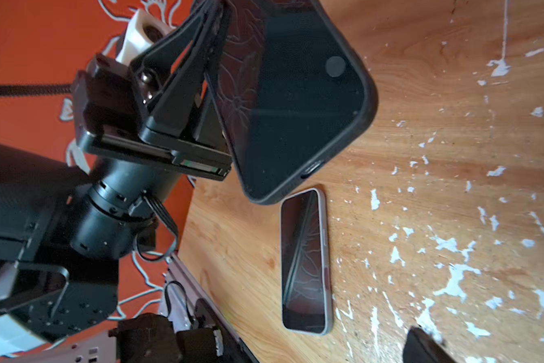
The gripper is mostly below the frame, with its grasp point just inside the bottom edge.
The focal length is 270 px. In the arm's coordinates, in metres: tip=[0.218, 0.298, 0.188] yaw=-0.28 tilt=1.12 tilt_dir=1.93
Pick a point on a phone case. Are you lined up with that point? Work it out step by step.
Phone case: pixel (320, 193)
Going straight down, the gripper lands at: (470, 314)
Offset right in the picture ≈ -0.132 m
Offset up in the picture ≈ 0.117 m
Picture right, in the arm's axes = (cos(yaw), sin(yaw)) = (cos(-0.28), sin(-0.28)) = (0.961, -0.276)
Picture up, in the arm's axes = (-sin(yaw), cos(yaw)) = (0.276, 0.961)
Move = offset right × picture right + offset up × picture up = -0.132 × (0.961, -0.276) + 0.117 × (0.276, 0.961) = (-0.095, 0.149) m
New position = tip + move = (0.218, 0.298) + (-0.095, 0.149) = (0.123, 0.447) m
Length of the move = √((-0.095)² + 0.149²) = 0.177 m
Lined up (within 0.02 m)? 0.177 ≥ 0.02, so no
